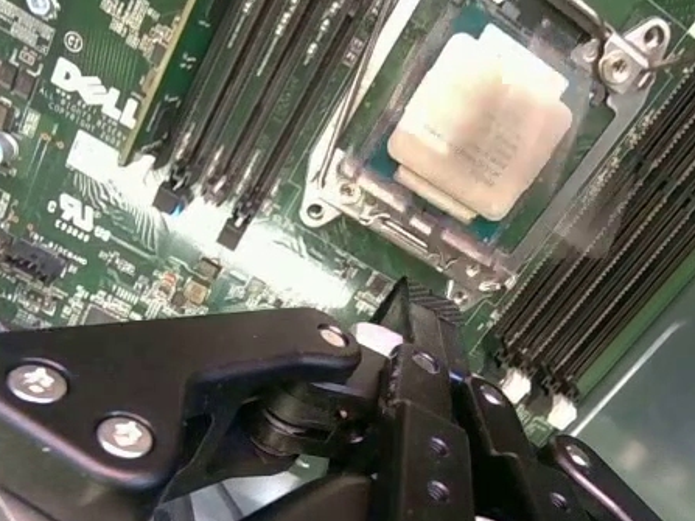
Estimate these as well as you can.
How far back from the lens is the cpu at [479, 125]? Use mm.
178mm.
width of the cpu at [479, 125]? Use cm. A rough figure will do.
4cm.
